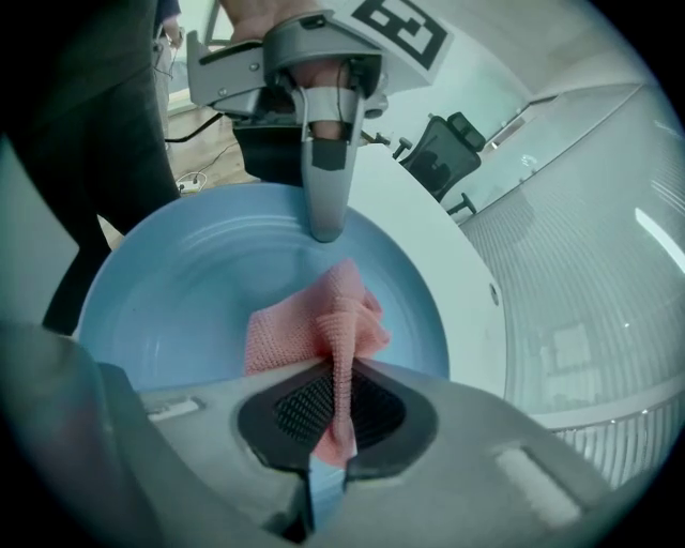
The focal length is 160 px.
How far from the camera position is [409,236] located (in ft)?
0.739

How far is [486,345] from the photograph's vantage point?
234 millimetres

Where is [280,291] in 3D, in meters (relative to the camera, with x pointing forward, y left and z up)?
(0.117, 0.047, -0.016)

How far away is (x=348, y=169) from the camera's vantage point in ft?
0.283

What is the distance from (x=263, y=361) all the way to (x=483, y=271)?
20.20 inches

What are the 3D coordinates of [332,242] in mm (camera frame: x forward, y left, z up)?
(138, 9, 25)

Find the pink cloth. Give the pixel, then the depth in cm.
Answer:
[310,325], 10.7 cm

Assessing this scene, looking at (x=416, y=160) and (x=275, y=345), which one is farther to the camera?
(x=416, y=160)

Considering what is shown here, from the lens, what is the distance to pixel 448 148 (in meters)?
0.928

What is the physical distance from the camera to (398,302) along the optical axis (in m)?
0.143

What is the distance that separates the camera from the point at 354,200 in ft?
0.647

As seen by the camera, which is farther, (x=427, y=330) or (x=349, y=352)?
(x=427, y=330)

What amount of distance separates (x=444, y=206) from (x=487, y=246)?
3.025 feet

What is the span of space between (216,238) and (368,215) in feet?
0.543

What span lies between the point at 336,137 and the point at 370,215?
132 millimetres

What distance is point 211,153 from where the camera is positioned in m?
0.927

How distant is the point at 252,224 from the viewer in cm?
10.4

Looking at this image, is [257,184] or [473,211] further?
[473,211]
